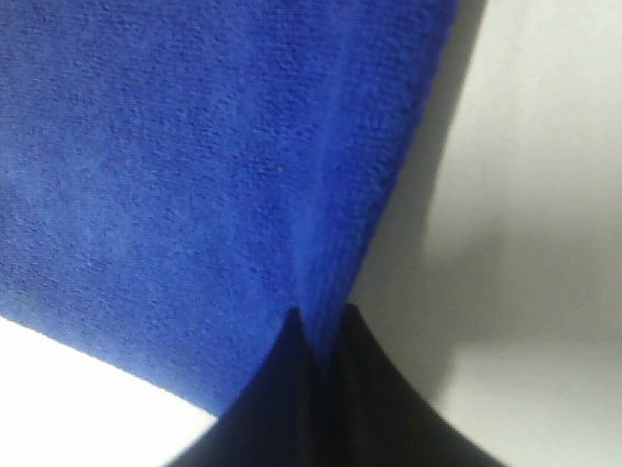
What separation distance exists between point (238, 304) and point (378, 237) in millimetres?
45

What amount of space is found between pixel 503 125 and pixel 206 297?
0.289 feet

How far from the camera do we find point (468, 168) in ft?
0.342

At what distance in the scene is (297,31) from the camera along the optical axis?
118mm

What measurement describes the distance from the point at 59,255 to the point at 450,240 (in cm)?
11.7

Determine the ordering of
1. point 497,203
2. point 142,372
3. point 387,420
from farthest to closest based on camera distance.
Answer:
point 142,372 > point 497,203 > point 387,420

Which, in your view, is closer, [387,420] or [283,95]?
[387,420]

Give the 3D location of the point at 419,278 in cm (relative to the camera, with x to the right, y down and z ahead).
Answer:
(2.3, 1.0, 11.8)

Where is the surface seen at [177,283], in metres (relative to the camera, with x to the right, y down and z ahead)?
(-0.036, 0.014, 0.151)

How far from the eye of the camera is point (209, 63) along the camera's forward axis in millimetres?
128

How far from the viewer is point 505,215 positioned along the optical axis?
105 millimetres

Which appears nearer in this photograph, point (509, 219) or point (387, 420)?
point (387, 420)

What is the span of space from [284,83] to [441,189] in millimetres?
43

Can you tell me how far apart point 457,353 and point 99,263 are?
0.337 ft

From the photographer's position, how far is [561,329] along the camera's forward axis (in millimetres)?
109

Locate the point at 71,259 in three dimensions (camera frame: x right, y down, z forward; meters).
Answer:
(-0.071, 0.007, 0.165)

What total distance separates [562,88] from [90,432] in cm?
19.0

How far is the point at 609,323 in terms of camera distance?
0.342ft

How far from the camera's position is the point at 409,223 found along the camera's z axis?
11.5cm

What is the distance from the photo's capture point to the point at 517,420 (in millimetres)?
122

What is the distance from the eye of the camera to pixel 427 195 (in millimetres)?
110

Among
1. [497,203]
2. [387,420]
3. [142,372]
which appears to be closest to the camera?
[387,420]
